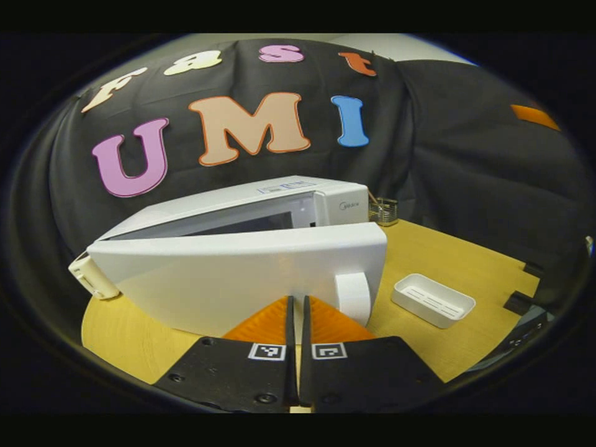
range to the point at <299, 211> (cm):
26
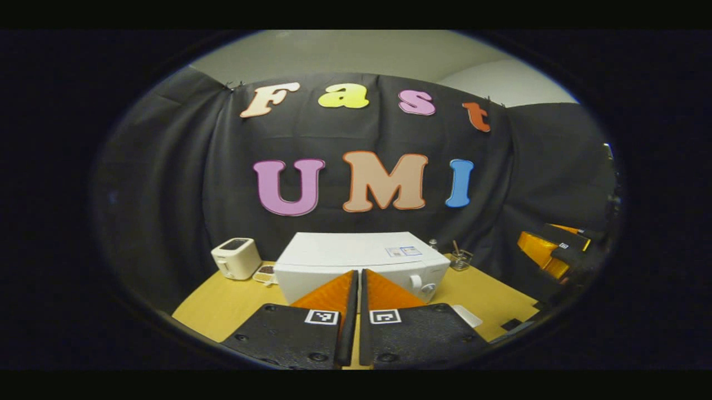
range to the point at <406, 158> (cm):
68
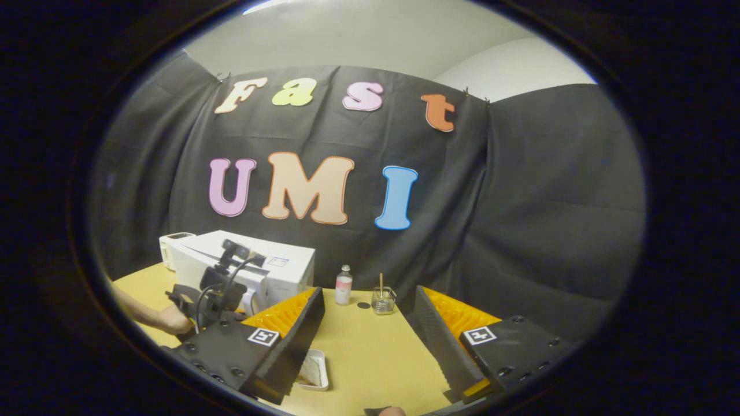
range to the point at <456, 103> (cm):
79
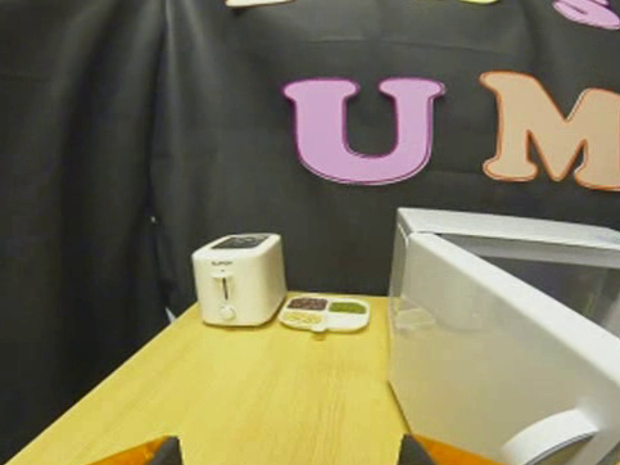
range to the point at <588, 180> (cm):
69
